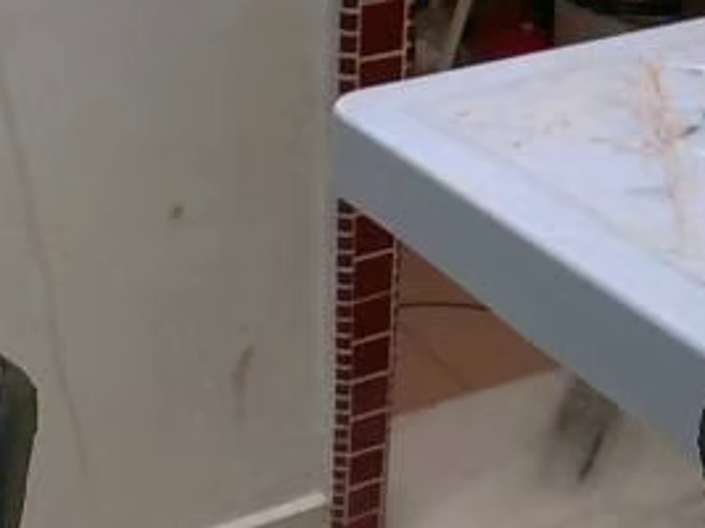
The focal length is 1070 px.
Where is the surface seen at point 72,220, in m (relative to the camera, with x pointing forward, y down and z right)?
(0.947, -0.039, -0.252)

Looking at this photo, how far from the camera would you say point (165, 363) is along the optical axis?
1.056 meters

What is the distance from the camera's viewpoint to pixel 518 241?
1.391 ft

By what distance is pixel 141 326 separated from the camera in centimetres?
102.7

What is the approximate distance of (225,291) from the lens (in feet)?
3.468

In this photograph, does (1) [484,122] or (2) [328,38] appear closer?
(1) [484,122]

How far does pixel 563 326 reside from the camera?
40.9 cm

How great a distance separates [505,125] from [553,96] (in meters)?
0.047

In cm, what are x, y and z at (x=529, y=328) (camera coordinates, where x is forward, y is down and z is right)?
(42.6, 2.6, 6.8)

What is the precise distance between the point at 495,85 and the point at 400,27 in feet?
1.518

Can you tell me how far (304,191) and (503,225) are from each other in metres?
0.636

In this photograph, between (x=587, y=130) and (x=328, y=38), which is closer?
(x=587, y=130)

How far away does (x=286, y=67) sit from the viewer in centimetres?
99.0

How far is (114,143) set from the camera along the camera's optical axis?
93.9 centimetres

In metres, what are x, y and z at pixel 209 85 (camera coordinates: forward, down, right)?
(0.961, -0.159, -0.129)

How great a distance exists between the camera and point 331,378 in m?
1.164

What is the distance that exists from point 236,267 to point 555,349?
66.7 centimetres

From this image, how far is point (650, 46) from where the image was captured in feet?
2.013

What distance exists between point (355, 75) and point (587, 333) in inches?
25.06

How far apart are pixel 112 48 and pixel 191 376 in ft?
1.134
